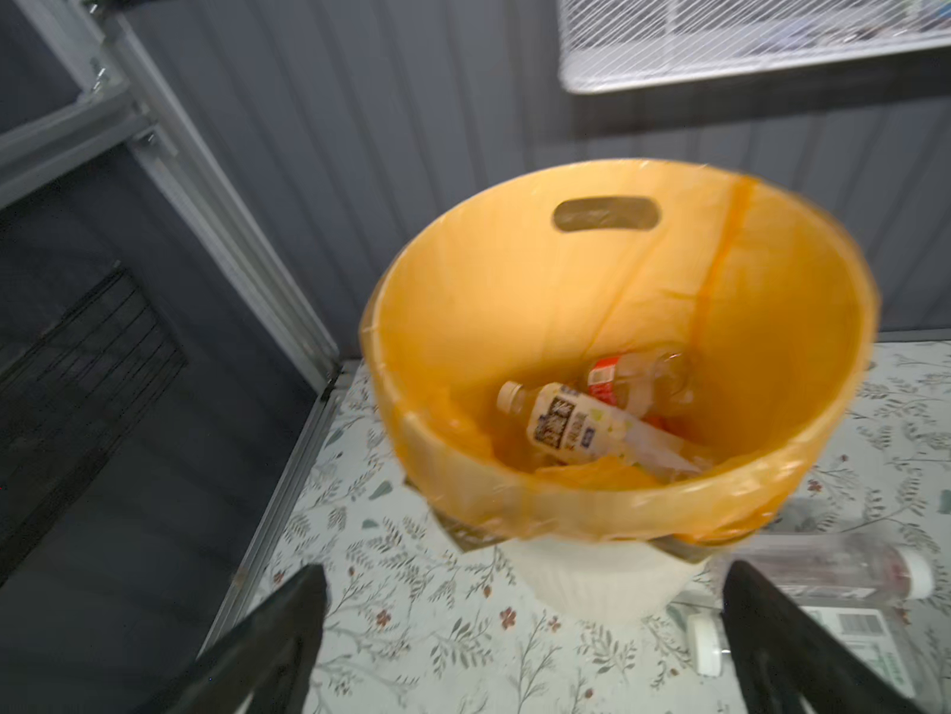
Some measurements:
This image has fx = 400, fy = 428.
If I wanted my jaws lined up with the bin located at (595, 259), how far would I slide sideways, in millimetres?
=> right 67 mm
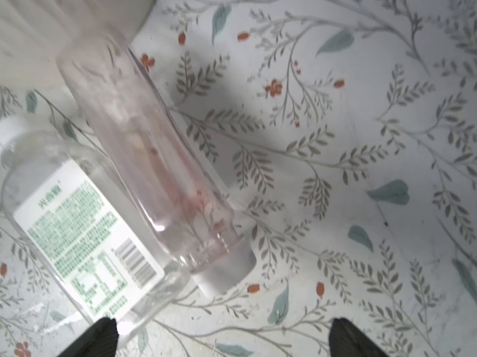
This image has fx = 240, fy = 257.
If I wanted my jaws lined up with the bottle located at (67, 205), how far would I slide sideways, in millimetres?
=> left 102 mm
